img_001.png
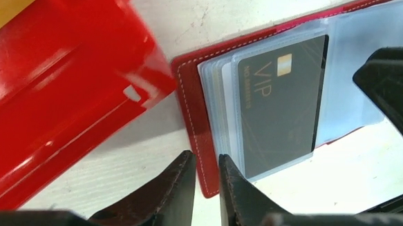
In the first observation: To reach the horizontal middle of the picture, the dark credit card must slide left.
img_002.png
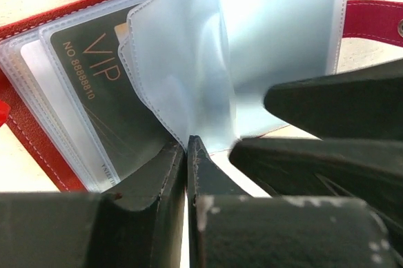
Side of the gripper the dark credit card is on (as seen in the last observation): left
